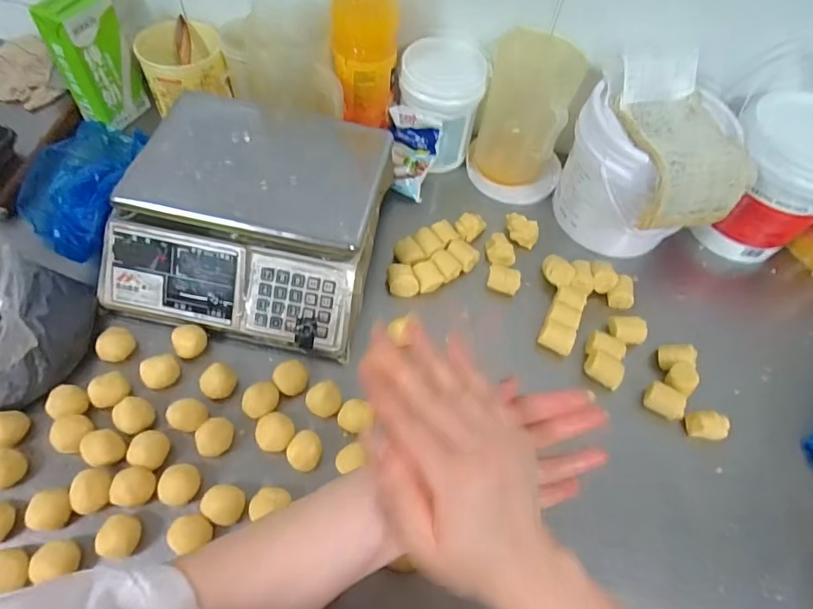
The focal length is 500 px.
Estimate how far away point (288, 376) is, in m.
0.620
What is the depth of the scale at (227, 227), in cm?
69.4
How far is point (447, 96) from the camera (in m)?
0.754
